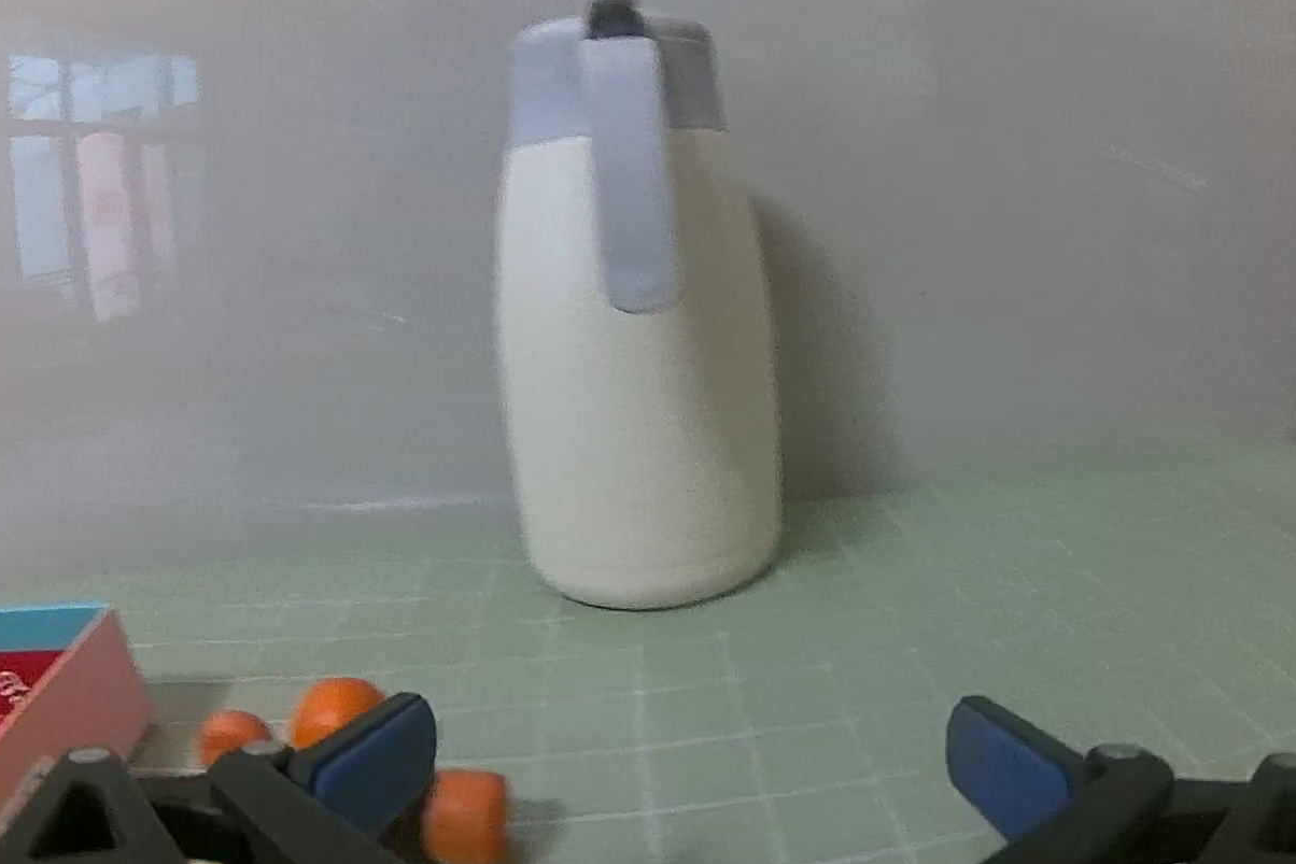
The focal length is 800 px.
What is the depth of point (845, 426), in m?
0.475
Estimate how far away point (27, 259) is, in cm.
39.1
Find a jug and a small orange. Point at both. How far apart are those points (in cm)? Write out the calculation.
Jug: pixel (632, 280), depth ≈ 26.3 cm
Small orange: pixel (333, 697), depth ≈ 24.6 cm
Offset in the image plane ≈ 17.3 cm
Depth offset = 26.3 - 24.6 = 1.7 cm
Total distance = √(offset in the image plane² + depth offset²) = √(17.3² + 1.7²) = 17.4 cm
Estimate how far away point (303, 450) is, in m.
0.456
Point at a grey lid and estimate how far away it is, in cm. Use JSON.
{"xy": [548, 100], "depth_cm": 29.6}
